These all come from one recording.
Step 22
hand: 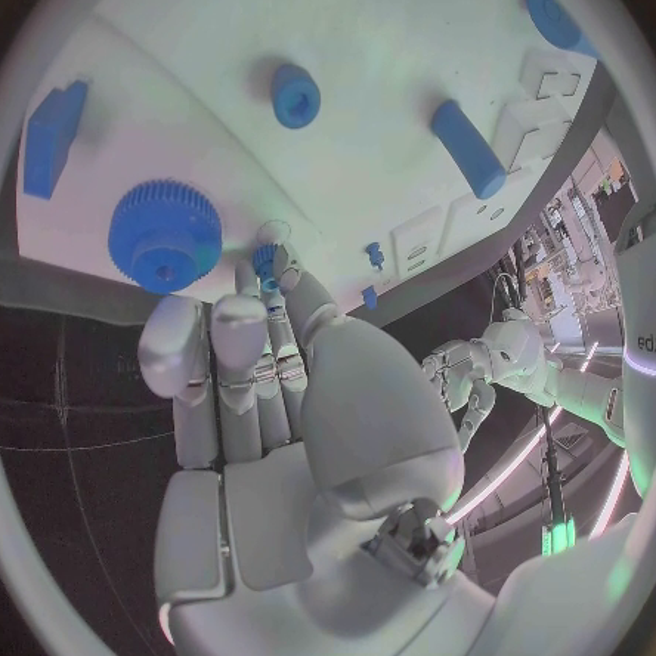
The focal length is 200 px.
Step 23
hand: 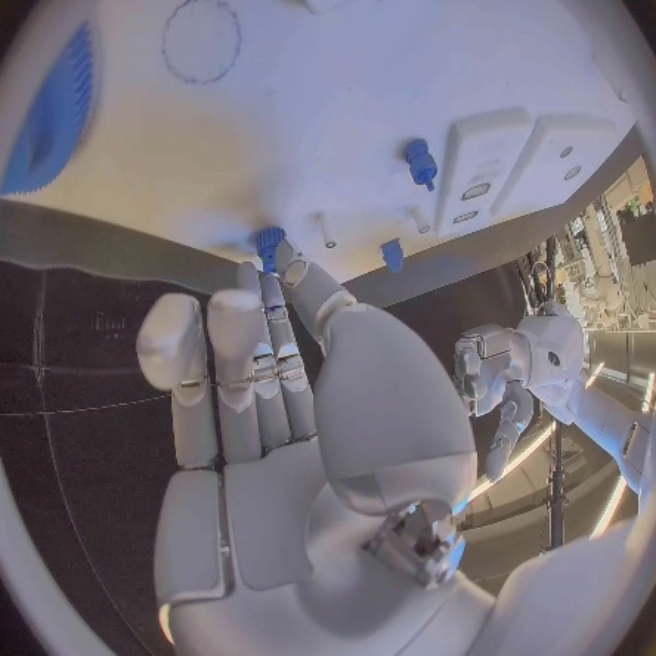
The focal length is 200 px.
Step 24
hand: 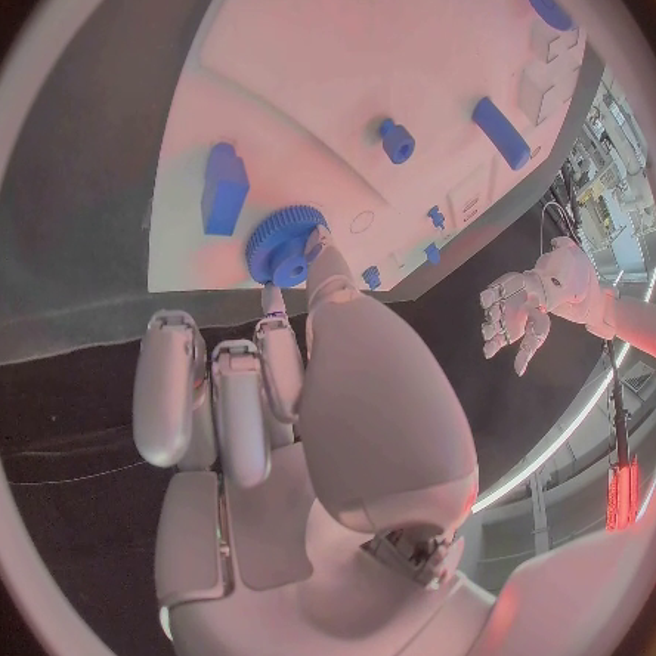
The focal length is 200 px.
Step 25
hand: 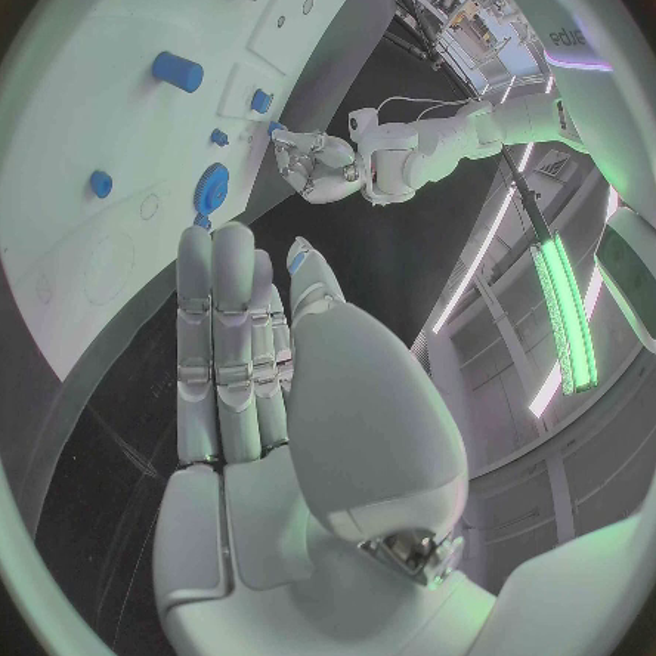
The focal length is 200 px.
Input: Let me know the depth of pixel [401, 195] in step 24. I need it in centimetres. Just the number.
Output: 13
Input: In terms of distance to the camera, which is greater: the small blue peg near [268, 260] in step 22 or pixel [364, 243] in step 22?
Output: pixel [364, 243] in step 22
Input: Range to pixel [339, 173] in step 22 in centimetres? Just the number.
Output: 9
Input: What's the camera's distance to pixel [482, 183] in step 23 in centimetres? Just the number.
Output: 10
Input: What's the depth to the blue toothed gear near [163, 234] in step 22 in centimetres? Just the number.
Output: 7
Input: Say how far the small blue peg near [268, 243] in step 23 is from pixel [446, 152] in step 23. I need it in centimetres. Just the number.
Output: 12
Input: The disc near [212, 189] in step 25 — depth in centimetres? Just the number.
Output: 21
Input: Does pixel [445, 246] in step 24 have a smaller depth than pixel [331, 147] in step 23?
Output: No.
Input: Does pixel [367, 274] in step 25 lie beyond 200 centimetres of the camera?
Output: No.
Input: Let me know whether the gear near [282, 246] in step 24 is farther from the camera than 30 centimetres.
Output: No.
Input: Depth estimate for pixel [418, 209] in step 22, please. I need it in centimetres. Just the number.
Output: 15
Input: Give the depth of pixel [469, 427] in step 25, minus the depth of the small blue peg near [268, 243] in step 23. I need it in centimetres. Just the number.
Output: 177
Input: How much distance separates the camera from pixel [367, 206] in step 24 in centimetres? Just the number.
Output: 14
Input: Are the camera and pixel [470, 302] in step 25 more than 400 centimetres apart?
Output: No.
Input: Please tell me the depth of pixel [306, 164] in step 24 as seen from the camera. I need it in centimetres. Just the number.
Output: 9
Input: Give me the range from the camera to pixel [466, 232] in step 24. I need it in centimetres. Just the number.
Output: 32
